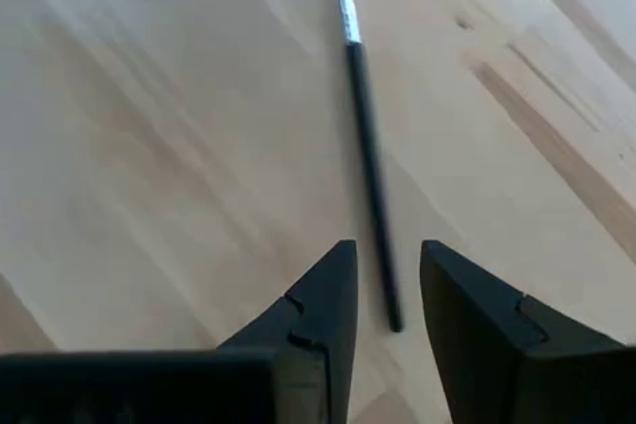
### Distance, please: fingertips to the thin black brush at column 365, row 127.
61 millimetres

